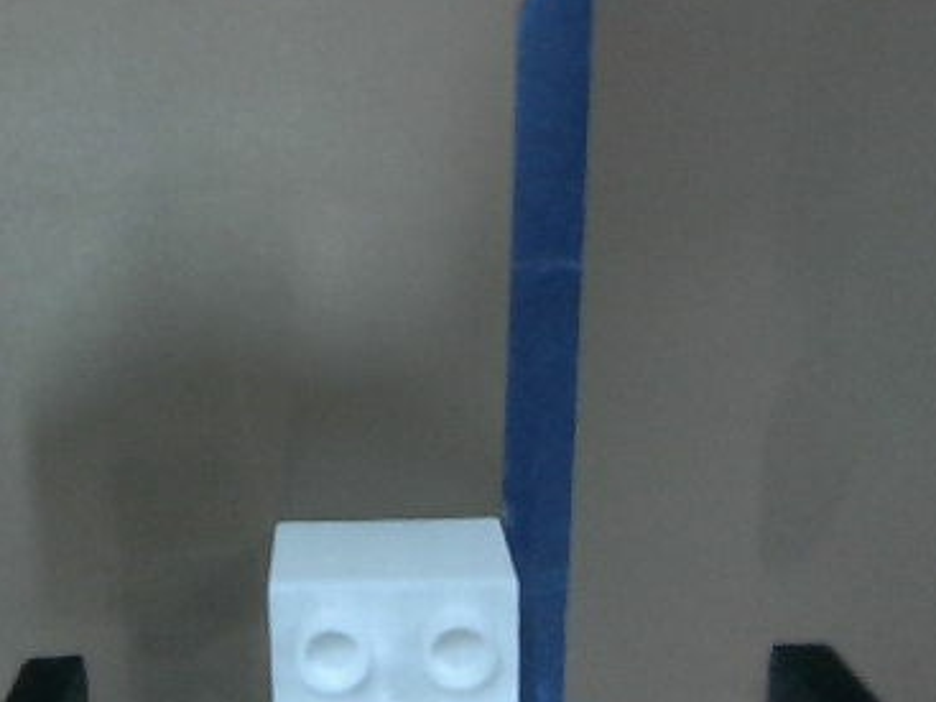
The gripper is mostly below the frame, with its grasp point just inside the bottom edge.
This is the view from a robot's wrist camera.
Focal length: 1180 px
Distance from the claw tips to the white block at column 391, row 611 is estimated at 17 mm.
